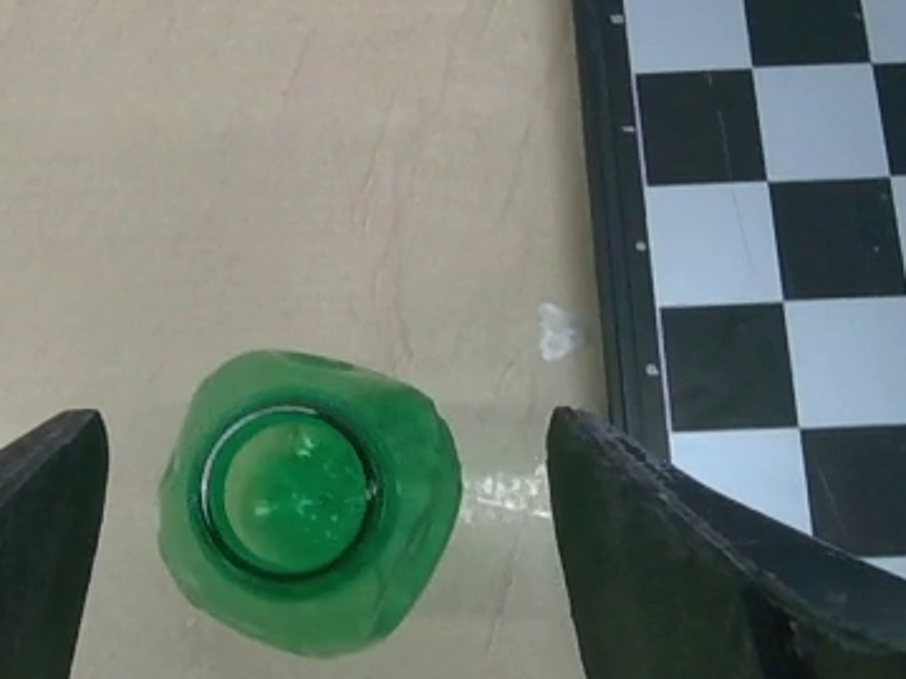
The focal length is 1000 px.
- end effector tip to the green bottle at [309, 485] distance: 1.2 cm
